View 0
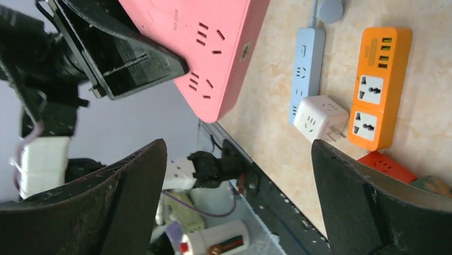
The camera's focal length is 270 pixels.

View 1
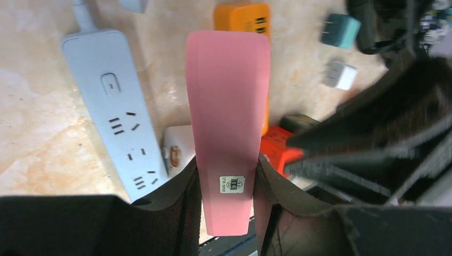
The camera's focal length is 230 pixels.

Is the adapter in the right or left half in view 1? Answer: Left
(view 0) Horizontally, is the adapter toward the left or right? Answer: Right
